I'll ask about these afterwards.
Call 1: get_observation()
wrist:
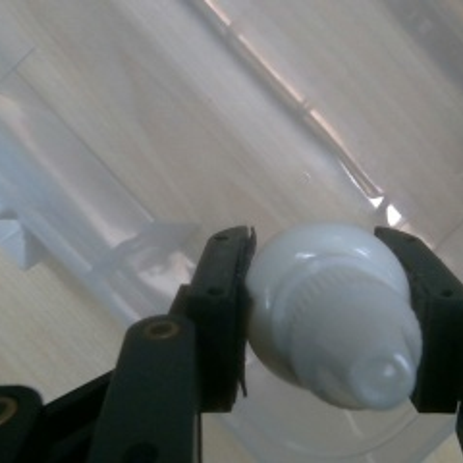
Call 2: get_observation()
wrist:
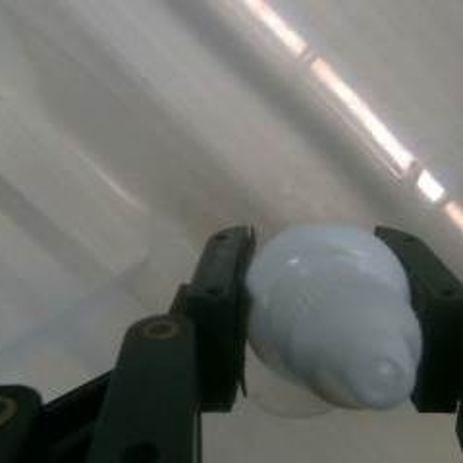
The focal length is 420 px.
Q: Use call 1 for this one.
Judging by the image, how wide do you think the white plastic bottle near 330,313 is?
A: 3.0 cm
